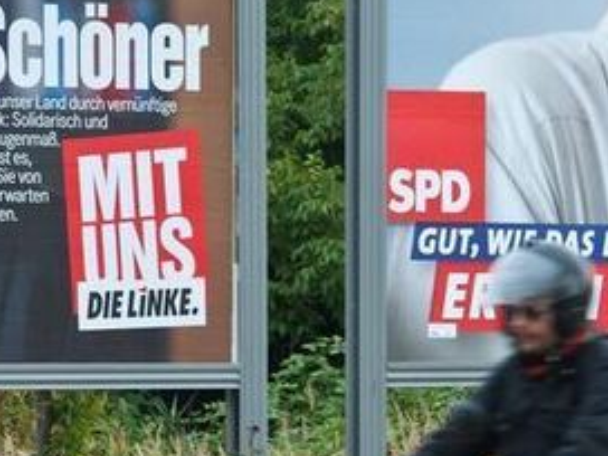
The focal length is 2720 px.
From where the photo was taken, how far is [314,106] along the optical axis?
46.8 m

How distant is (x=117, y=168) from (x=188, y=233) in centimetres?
60

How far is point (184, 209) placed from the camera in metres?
16.9

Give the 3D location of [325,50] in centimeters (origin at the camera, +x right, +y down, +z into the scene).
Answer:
(38, -317, 4865)

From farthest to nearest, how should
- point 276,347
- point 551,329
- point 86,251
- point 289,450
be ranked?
point 276,347 > point 289,450 > point 86,251 > point 551,329

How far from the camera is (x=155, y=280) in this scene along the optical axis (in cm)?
1687

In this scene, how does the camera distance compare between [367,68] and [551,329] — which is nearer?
[551,329]

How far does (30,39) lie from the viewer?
54.6 feet

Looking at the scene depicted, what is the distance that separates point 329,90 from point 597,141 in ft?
93.4

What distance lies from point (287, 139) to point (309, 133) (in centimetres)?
107

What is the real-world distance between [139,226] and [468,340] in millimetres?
2343

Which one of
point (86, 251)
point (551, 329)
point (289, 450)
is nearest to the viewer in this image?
point (551, 329)

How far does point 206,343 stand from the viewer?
17.0 metres

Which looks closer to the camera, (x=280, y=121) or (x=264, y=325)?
(x=264, y=325)

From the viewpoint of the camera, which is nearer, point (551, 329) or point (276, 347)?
point (551, 329)

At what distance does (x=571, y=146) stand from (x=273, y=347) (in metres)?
26.1

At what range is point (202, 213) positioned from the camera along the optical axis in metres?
17.0

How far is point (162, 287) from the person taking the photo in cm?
1689

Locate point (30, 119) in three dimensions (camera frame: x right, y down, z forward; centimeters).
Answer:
(-167, -66, 1662)

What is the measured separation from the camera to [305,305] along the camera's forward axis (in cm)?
4325

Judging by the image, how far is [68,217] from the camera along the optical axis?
54.7 feet

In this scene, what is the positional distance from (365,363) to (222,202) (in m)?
1.39

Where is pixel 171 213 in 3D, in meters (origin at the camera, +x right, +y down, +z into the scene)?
(-0.82, -0.09, 16.88)
